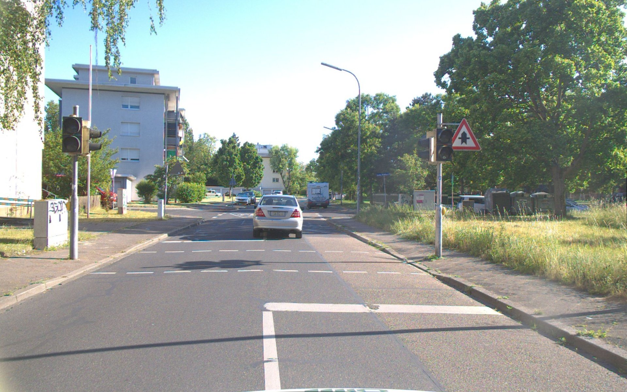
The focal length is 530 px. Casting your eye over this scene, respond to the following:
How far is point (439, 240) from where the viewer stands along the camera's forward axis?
15766 mm

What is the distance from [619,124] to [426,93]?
136 ft

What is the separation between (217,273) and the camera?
32.9 ft

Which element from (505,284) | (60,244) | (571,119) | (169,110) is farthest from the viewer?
(169,110)

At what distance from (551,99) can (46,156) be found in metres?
29.9

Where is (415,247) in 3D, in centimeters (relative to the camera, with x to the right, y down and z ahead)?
(278, 150, 1513)

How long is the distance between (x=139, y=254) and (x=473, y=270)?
8.15m

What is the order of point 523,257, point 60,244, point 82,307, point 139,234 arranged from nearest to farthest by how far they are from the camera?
point 82,307
point 523,257
point 60,244
point 139,234

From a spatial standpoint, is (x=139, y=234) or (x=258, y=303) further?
(x=139, y=234)

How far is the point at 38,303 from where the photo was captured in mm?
7470

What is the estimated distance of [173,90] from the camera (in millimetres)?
58213

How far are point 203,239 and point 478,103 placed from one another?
1850 centimetres

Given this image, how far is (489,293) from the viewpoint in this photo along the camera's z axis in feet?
27.1

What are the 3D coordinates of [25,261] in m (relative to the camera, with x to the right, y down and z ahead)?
(-6.12, 1.38, 11.02)

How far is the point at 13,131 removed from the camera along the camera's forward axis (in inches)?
464

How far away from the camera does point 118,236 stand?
1763cm

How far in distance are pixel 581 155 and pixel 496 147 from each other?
520 centimetres

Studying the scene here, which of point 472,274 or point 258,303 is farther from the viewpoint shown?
point 472,274

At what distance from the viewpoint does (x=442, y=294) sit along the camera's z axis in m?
8.51

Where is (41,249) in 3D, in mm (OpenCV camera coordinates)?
(-6665, 1291, 12688)

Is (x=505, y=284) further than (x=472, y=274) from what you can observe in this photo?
No

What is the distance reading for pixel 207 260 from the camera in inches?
473

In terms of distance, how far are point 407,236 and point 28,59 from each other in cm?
1217
